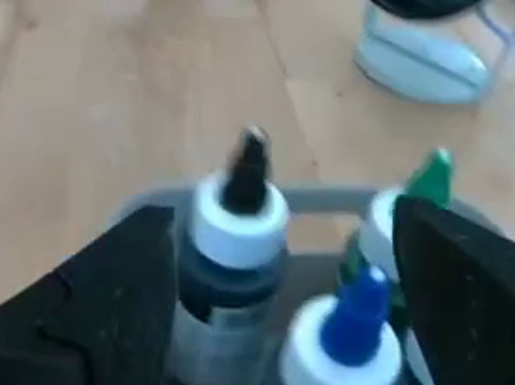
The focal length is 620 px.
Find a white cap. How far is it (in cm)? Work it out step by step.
Location: (236, 240)
Edges: (193, 217), (285, 229)
Size in pixels = √((285 − 193)² + (229 − 217)²) = 93 px
True size ≈ 2.7 cm
Depth = focal length × true size ÷ size in pixels = 620 × 2.7 ÷ 93 = 18.0 cm
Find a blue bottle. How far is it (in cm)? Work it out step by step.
Location: (332, 374)
Edges: (281, 351), (396, 378)
Size in pixels = √((396 − 281)² + (378 − 351)²) = 118 px
True size ≈ 2.8 cm
Depth = focal length × true size ÷ size in pixels = 620 × 2.8 ÷ 118 = 14.7 cm
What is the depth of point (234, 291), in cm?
18.0
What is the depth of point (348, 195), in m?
0.22
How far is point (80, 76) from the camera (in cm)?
40.2
